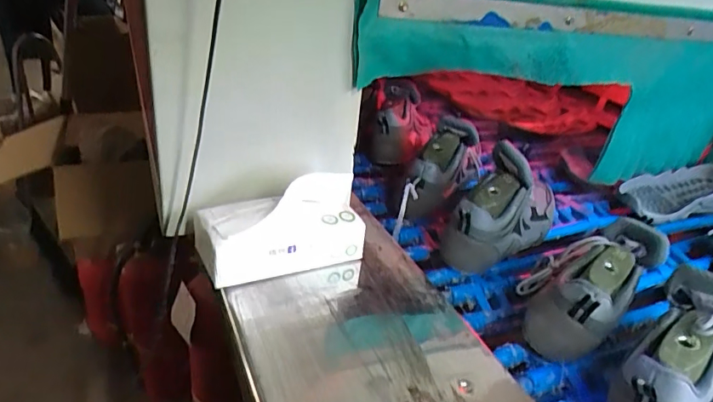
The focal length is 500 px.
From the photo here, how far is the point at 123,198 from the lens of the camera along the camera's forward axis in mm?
1120

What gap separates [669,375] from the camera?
40.0cm

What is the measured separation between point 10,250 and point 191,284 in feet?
3.09

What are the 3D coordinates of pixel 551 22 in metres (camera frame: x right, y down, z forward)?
(0.259, -0.237, 0.662)

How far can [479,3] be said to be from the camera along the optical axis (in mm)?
606

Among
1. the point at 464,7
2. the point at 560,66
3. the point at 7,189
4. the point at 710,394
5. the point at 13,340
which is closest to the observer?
the point at 710,394

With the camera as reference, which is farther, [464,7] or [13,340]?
[13,340]

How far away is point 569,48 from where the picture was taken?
68.3 cm

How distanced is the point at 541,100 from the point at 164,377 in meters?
1.14

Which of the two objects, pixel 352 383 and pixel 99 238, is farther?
pixel 99 238

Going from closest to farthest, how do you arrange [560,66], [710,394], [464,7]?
1. [710,394]
2. [464,7]
3. [560,66]

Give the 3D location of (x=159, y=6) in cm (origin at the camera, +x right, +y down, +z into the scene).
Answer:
(-20.5, -20.3, 52.0)

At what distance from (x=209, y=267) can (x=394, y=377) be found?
0.738 feet

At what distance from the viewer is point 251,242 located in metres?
0.52

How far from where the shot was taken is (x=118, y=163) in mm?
1115

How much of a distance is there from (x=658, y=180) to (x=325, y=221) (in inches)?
27.21

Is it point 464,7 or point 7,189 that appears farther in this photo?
point 7,189

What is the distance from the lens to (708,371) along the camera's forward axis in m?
0.42

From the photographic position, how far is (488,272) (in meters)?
0.66

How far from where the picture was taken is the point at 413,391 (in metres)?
0.44

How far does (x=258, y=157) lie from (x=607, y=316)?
0.44m

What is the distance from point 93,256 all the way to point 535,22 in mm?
1067

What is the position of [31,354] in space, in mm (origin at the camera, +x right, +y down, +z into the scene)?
(-868, 411, 1333)
